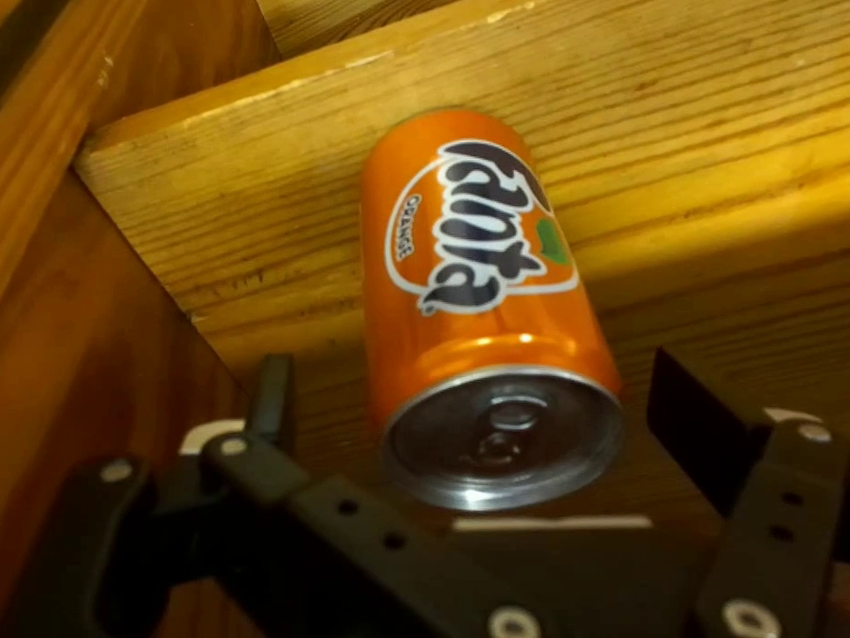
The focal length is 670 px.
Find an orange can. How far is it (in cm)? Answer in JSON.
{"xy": [493, 377], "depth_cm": 13.8}
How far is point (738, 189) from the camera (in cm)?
22.7
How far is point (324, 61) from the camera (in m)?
0.198
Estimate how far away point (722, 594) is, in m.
0.073
